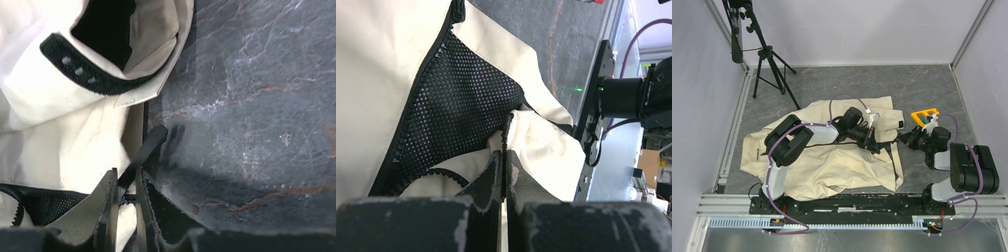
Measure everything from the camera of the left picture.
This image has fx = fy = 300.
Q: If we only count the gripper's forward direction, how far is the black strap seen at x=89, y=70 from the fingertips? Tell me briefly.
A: Something like 9 millimetres.
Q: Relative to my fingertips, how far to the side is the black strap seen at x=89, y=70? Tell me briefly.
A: Roughly 14 millimetres left for the black strap seen at x=89, y=70.
